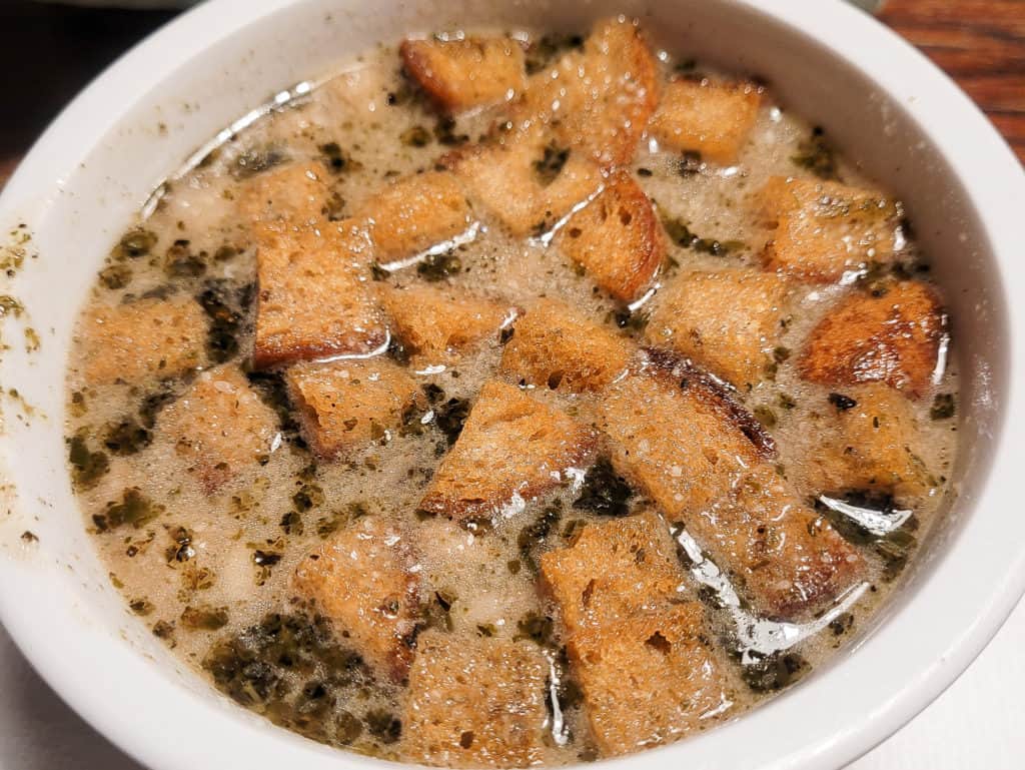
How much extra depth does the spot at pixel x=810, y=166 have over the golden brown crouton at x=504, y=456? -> 26mm
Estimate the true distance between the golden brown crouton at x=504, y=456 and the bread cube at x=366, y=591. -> 23mm
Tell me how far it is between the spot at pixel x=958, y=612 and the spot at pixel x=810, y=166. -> 72mm
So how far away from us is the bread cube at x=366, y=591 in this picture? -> 162mm
